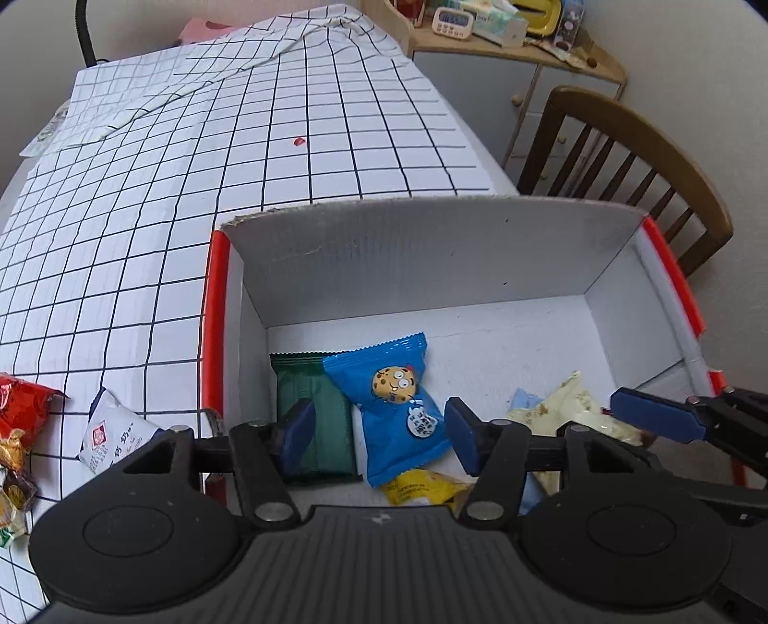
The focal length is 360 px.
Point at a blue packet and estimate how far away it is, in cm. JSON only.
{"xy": [403, 425], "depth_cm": 19.3}
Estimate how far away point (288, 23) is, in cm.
51.4
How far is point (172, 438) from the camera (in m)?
0.084
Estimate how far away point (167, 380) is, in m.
0.231
